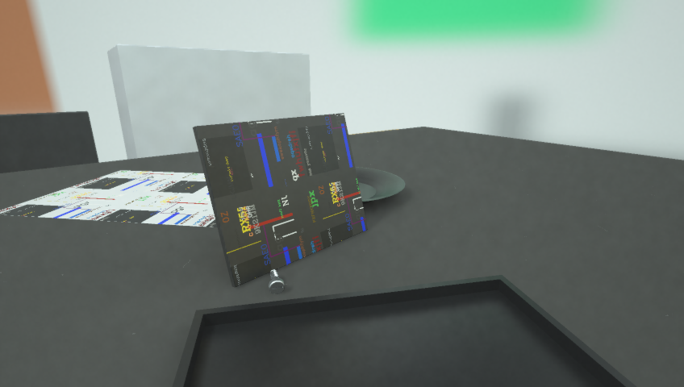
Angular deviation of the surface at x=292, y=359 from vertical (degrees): 90
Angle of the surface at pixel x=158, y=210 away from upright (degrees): 90
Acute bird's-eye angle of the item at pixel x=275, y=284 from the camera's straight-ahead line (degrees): 17
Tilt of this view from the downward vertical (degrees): 72
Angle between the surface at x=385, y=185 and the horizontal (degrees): 21
